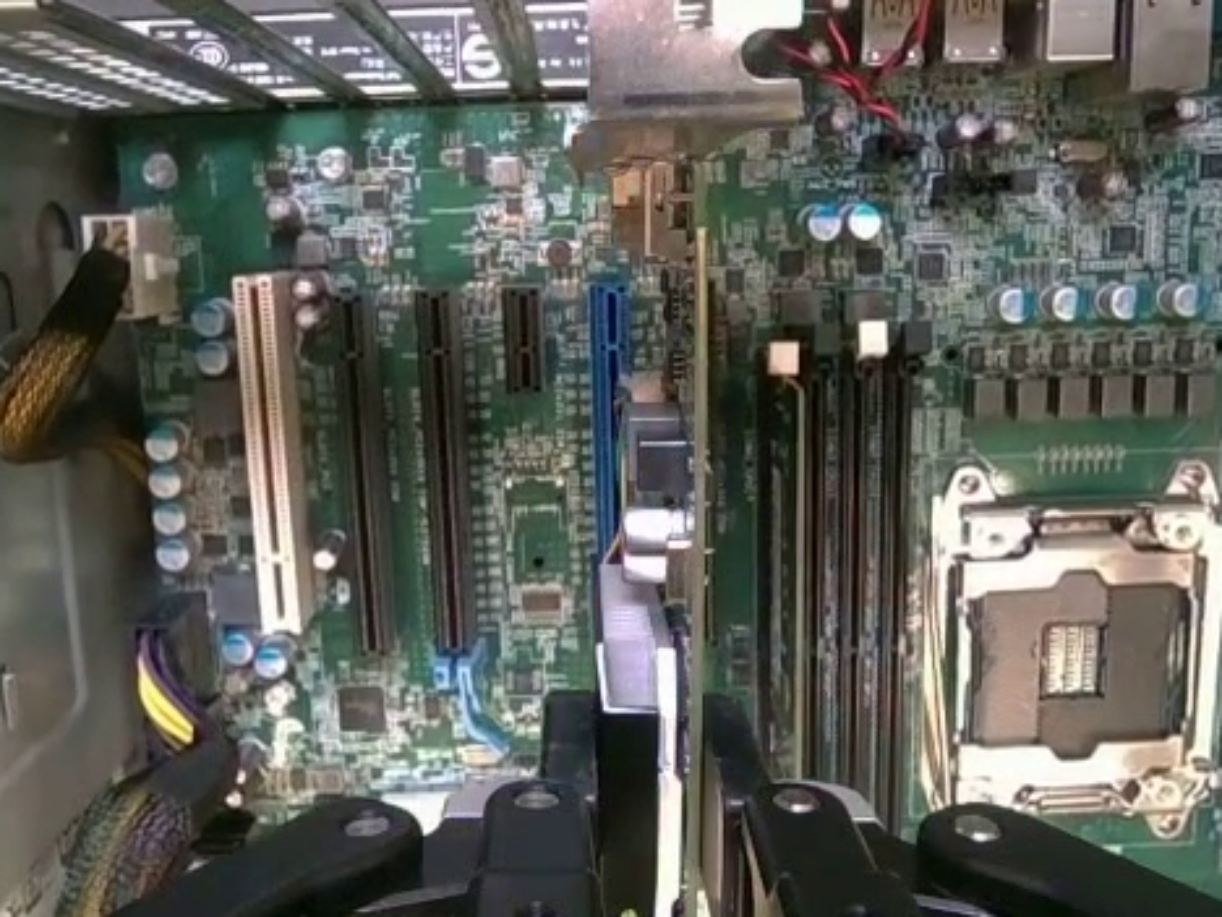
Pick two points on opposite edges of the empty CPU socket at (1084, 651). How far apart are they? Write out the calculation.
Actual span ≈ 6.8 cm
Edges: (956, 645), (1216, 659)
Apparent span = √((1216 - 956)² + (659 - 645)²) = 260 px
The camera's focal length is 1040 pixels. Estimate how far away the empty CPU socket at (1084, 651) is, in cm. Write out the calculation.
Distance = focal length · actual span / apparent span = 1040 · 6.8 / 260 = 27.2 cm
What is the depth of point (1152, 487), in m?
0.254
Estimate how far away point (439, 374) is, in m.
0.242
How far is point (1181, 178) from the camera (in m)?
0.241
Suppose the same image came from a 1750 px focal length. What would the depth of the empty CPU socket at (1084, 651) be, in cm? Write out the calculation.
Distance = focal length · actual span / apparent span = 1750 · 6.8 / 260 = 45.8 cm
